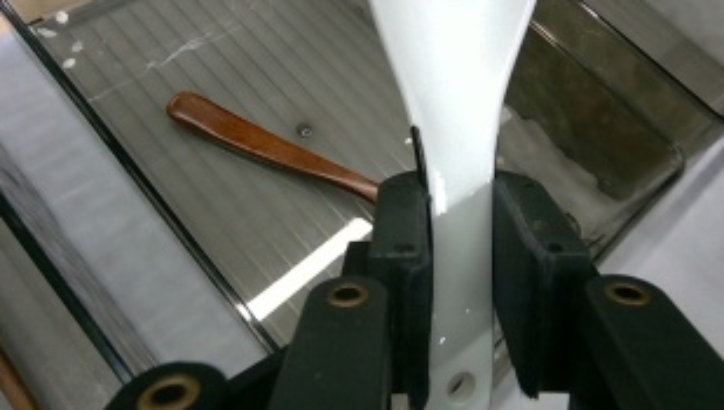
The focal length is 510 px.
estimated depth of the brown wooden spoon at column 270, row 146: 9.2 inches.
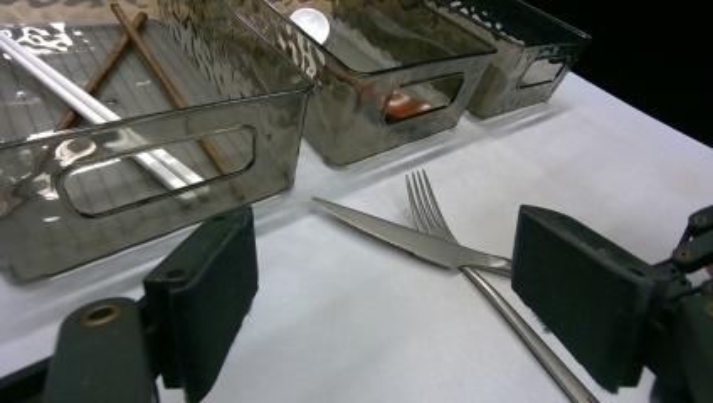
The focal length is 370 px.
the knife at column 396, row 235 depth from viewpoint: 8.9 inches.
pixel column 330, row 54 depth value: 8.6 inches.
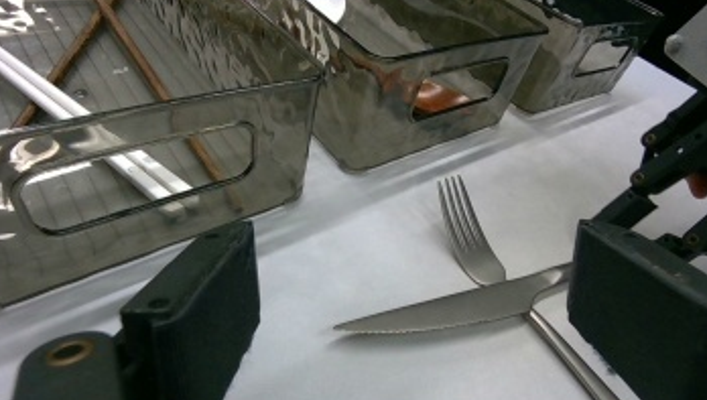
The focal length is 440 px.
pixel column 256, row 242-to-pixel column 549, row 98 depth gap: 5.1 inches.
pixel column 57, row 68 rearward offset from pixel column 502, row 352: 2.8 inches.
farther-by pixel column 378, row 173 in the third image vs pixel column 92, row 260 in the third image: 3.5 inches.
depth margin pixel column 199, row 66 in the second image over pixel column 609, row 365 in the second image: 9.3 inches.
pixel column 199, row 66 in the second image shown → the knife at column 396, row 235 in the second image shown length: 8.8 inches.
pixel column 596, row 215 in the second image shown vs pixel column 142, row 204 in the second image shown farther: Pixel column 596, row 215 in the second image shown.
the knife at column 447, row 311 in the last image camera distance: 8.1 inches.
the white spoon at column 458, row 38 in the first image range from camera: 3.5 inches.
